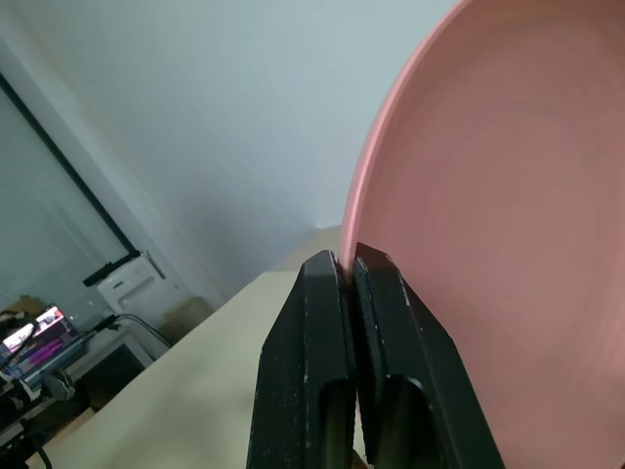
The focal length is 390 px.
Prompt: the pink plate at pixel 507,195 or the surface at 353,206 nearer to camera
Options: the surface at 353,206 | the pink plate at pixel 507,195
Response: the surface at 353,206

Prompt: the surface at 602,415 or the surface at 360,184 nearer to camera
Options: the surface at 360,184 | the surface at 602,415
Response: the surface at 360,184

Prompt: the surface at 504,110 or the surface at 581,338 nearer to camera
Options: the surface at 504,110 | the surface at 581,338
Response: the surface at 504,110

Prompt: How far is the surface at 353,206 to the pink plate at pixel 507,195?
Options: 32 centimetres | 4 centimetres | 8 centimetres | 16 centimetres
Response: 8 centimetres

